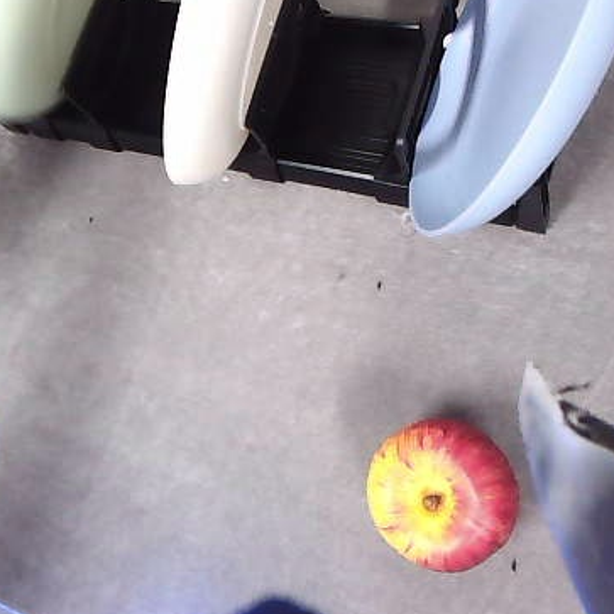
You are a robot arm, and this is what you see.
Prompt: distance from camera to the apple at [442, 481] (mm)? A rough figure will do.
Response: 356

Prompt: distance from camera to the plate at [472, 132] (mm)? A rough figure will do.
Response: 427

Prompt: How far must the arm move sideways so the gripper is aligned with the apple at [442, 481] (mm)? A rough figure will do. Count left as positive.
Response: -83

